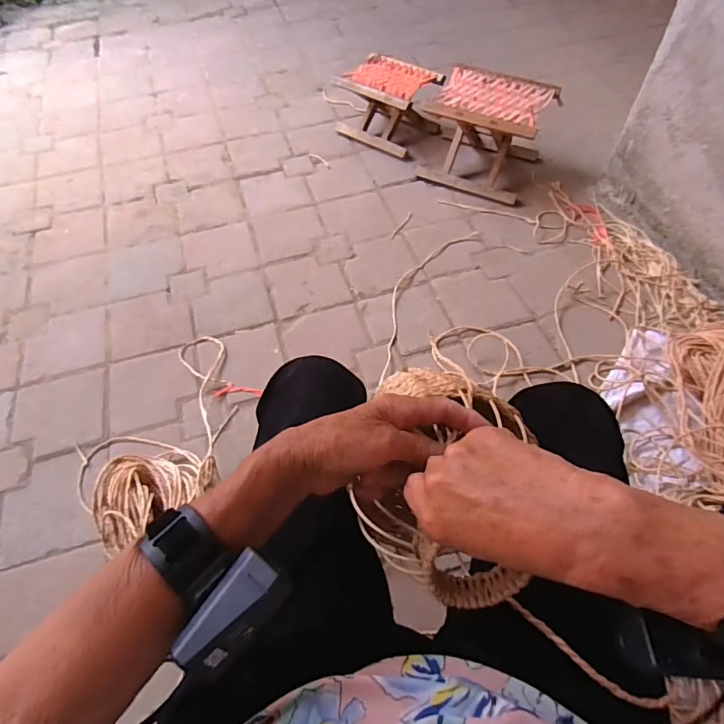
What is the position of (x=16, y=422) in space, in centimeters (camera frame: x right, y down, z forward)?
(-75.5, 13.3, 103.1)

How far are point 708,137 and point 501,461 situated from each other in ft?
4.134

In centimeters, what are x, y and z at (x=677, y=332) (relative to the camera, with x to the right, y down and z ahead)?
(75.7, -7.0, 113.4)

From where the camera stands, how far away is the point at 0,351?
115.5 centimetres

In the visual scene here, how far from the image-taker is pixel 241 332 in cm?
116.5

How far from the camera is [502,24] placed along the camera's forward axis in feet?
7.254

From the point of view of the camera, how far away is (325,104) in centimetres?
179.0

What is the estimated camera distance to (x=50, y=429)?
1.016 metres

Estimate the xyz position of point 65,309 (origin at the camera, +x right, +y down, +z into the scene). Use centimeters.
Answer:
(-76.4, -13.5, 121.7)

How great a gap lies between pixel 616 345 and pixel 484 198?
0.603 metres

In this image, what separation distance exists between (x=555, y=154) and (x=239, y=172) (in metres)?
1.077

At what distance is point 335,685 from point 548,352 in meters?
0.997

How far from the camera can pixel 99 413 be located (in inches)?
40.62

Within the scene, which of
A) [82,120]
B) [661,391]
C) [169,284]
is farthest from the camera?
[82,120]

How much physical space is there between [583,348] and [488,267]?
331 millimetres

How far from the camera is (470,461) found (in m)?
0.272

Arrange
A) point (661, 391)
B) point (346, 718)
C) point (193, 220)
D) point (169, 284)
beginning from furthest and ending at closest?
1. point (193, 220)
2. point (169, 284)
3. point (661, 391)
4. point (346, 718)

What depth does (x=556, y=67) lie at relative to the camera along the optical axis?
199.2 centimetres

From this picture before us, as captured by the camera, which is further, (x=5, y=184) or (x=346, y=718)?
(x=5, y=184)

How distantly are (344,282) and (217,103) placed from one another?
1.058 metres

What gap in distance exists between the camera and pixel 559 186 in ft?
4.960

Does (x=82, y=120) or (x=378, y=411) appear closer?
(x=378, y=411)
